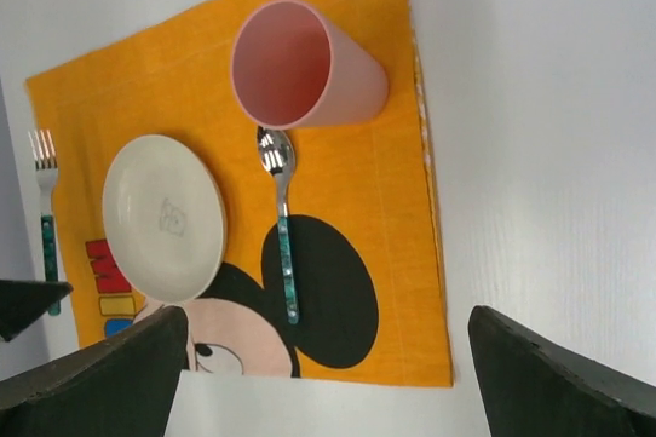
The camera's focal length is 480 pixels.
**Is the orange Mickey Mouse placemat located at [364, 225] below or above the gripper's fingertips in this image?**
The orange Mickey Mouse placemat located at [364, 225] appears above the gripper's fingertips in the image.

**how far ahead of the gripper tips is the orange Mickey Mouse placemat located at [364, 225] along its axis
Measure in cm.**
Approximately 22.6 centimetres.

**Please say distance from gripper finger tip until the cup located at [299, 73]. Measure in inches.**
Roughly 11.8 inches.

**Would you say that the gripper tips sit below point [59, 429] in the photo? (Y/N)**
N.

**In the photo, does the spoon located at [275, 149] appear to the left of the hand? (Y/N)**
Y

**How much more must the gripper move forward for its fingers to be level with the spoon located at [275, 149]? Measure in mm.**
294 millimetres.

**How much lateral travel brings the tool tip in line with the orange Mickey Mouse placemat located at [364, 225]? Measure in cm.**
Best guess: 2.9 centimetres right.

